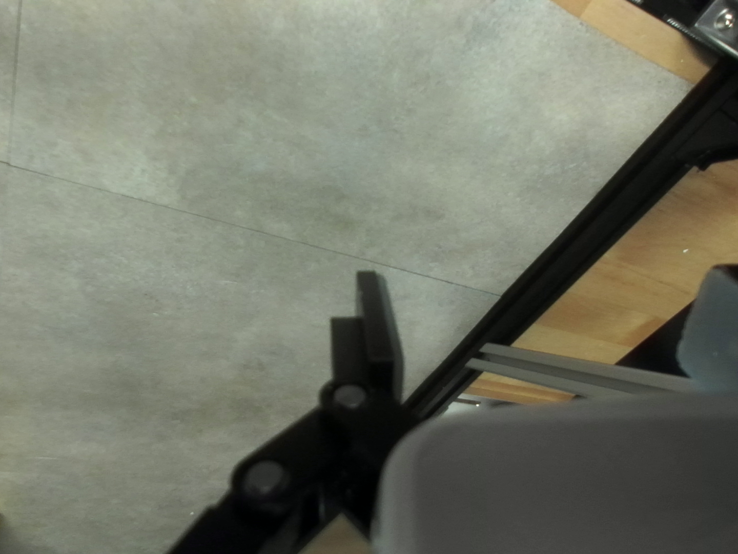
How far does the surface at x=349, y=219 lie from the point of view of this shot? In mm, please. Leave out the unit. 318
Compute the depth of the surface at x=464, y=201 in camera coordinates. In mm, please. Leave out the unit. 323
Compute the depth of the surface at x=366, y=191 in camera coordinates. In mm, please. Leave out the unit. 306
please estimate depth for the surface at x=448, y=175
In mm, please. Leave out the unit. 308
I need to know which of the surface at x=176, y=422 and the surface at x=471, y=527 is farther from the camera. surface at x=176, y=422
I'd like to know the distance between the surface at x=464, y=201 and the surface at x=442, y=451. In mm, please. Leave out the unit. 258
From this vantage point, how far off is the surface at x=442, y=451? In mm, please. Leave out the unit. 78
